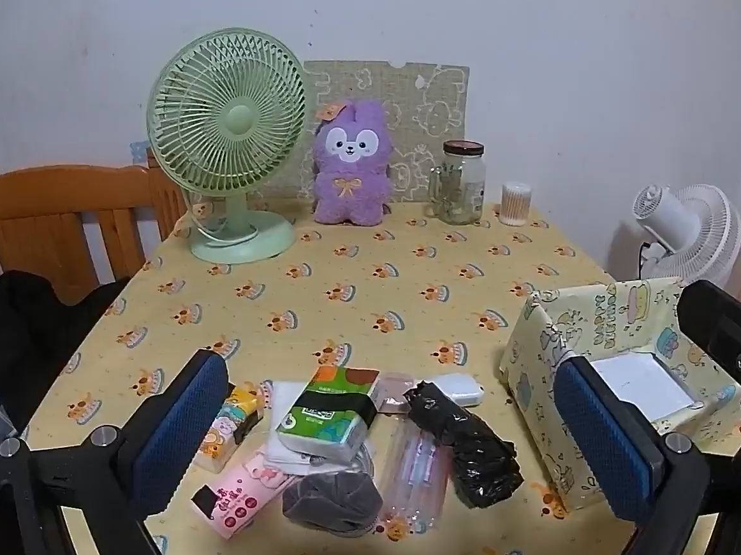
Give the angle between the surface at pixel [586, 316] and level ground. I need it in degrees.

84

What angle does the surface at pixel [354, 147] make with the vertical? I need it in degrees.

37

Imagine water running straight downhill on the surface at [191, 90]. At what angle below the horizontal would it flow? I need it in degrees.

90

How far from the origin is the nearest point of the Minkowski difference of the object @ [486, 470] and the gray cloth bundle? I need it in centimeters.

6.3

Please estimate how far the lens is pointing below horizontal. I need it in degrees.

30

